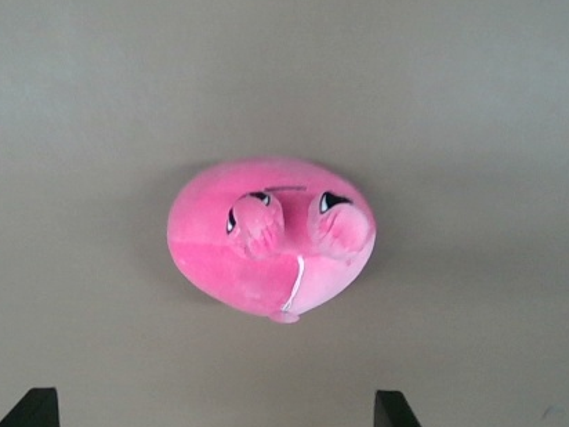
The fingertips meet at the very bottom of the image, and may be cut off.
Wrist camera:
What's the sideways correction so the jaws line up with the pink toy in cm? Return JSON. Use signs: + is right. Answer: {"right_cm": 2.5}
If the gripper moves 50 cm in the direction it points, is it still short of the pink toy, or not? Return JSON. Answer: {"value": false}
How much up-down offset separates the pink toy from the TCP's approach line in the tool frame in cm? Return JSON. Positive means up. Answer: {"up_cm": 3.2}
